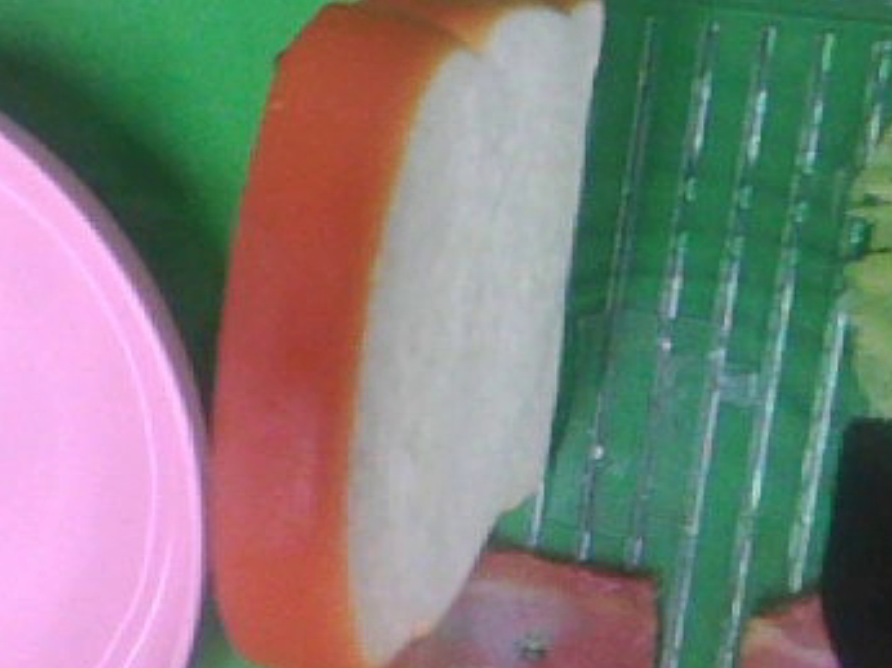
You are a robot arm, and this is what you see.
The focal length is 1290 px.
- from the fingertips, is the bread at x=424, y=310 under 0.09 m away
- yes
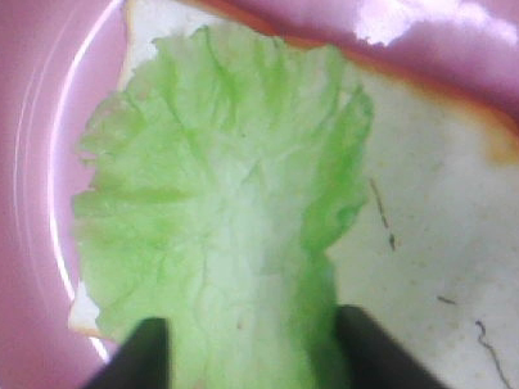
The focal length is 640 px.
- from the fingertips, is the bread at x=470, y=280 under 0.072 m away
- yes
